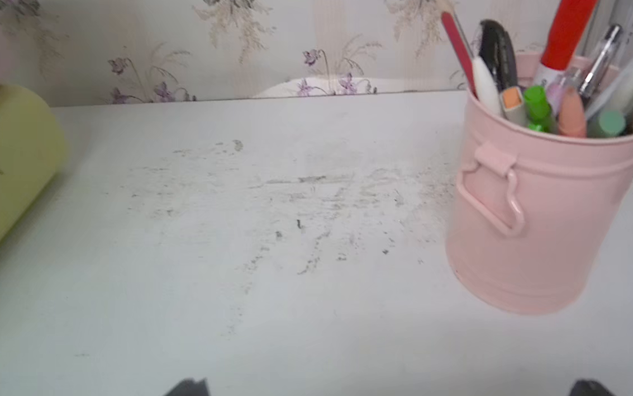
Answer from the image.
> Check whether the distance from the camera to the point at (335, 369) exceeds 4 inches.
yes
> I'm wondering how far the point at (434, 350) is from the point at (310, 261).
3.9 inches
> which is nearer, the point at (505, 189) or the point at (246, 113)
the point at (505, 189)
> For the point at (310, 261) and the point at (532, 368), whose distance to the camera is larger?
the point at (310, 261)
> Is the point at (434, 350) or is the point at (195, 298) the farther one from the camera?
the point at (195, 298)
